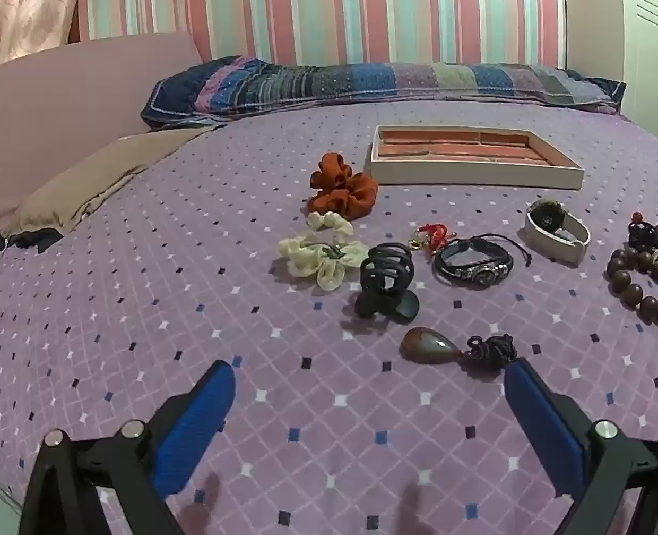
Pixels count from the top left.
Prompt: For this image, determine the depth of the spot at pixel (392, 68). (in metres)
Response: about 1.118 metres

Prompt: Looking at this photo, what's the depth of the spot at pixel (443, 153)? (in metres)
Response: about 0.542 metres

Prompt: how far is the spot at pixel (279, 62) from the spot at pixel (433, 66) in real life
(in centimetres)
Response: about 97.4 centimetres

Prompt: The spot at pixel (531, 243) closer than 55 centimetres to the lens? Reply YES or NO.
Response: YES

